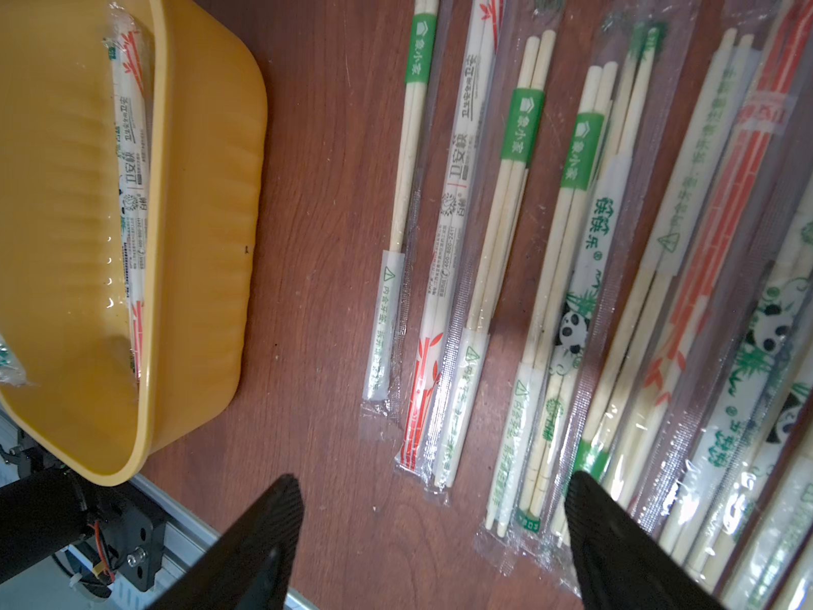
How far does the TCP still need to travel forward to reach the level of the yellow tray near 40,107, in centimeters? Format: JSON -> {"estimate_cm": 18.0}
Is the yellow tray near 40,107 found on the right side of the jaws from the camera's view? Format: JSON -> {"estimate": false}
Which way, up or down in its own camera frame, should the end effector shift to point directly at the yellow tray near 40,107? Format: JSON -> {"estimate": "up"}
